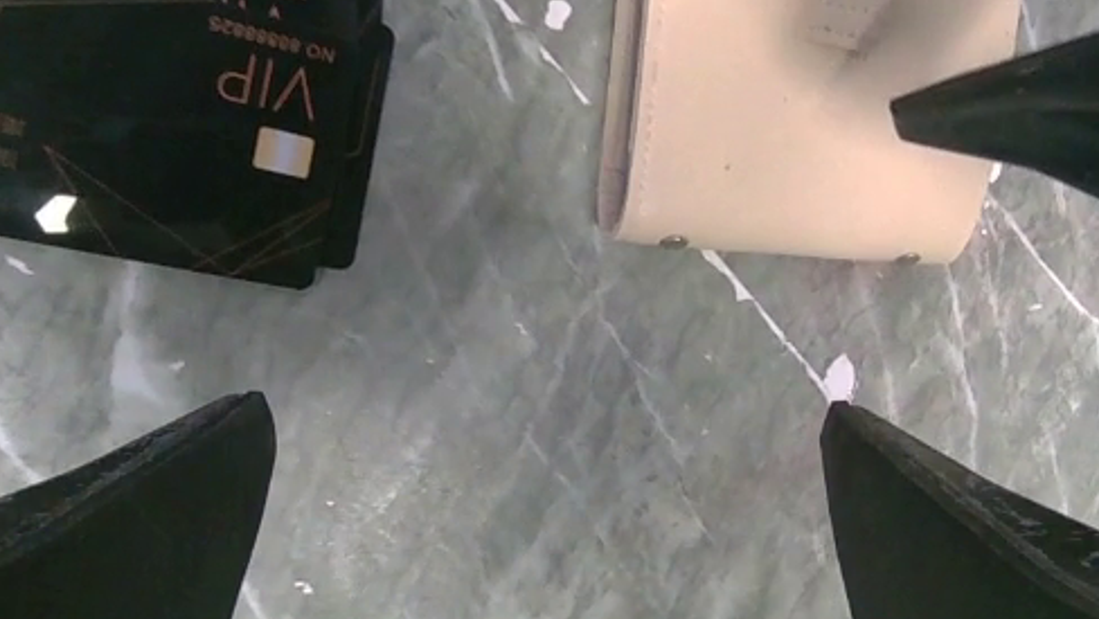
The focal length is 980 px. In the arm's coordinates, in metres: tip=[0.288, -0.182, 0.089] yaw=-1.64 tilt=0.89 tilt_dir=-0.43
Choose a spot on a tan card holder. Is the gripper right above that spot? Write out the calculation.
Tan card holder: at (787, 19)
Where the gripper would land: (419, 358)
Offset right in the picture: about 0.083 m
Offset up in the picture: about 0.080 m
Picture right, in the arm's axes = (cos(yaw), sin(yaw)) = (cos(-1.64), sin(-1.64)) = (-0.069, -0.998)
Picture up, in the arm's axes = (-sin(yaw), cos(yaw)) = (0.998, -0.069)
Move = offset right * picture right + offset up * picture up = 0.083 * (-0.069, -0.998) + 0.080 * (0.998, -0.069) = (0.074, -0.088) m
Goal = tip + move = (0.288, -0.182) + (0.074, -0.088) = (0.362, -0.270) m
Length of the move = sqrt(0.074^2 + (-0.088)^2) = 0.115 m
Lined up (within 0.02 m)? 0.115 >= 0.02, so no
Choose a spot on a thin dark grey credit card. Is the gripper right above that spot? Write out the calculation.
Thin dark grey credit card: at (104, 86)
Where the gripper would land: (419, 358)
Offset right in the picture: about -0.064 m
Offset up in the picture: about 0.057 m
Picture right, in the arm's axes = (cos(yaw), sin(yaw)) = (cos(-1.64), sin(-1.64)) = (-0.069, -0.998)
Picture up, in the arm's axes = (-sin(yaw), cos(yaw)) = (0.998, -0.069)
Move = offset right * picture right + offset up * picture up = -0.064 * (-0.069, -0.998) + 0.057 * (0.998, -0.069) = (0.061, 0.060) m
Goal = tip + move = (0.288, -0.182) + (0.061, 0.060) = (0.349, -0.122) m
Length of the move = sqrt(0.061^2 + 0.060^2) = 0.086 m
Lined up (within 0.02 m)? 0.086 >= 0.02, so no
